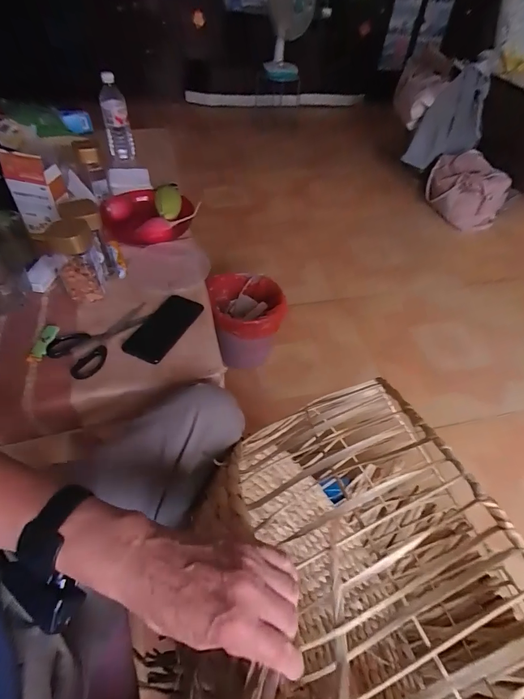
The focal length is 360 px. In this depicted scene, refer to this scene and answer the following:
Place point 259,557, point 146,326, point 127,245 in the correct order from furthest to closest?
point 127,245 → point 146,326 → point 259,557

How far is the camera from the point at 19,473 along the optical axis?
1.059 feet

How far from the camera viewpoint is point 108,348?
2.035ft

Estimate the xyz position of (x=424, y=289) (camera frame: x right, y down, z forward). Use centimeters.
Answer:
(62.4, -23.3, 139.4)

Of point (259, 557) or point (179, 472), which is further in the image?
point (179, 472)

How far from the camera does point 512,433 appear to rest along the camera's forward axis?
1.067m

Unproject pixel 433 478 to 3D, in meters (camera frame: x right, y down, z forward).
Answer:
(0.342, 0.258, 0.725)

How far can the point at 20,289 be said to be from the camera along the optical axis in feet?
2.033

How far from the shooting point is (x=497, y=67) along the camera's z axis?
1.623 metres

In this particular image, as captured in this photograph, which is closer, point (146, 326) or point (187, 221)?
point (146, 326)

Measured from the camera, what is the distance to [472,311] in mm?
1345

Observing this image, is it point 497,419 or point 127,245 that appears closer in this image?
point 127,245

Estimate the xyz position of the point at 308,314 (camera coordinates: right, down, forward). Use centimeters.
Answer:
(17.0, -13.1, 133.1)

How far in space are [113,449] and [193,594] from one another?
0.748ft

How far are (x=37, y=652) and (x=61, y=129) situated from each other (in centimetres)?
131.6

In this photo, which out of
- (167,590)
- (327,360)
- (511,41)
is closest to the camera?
(167,590)

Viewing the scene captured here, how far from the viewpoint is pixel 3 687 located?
273mm

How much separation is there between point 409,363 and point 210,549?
101.0cm

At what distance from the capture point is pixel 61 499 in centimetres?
30.8

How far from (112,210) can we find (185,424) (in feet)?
2.015

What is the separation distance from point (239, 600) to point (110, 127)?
1231 millimetres

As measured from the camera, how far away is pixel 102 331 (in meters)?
0.648

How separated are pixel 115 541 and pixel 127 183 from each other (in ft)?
3.278
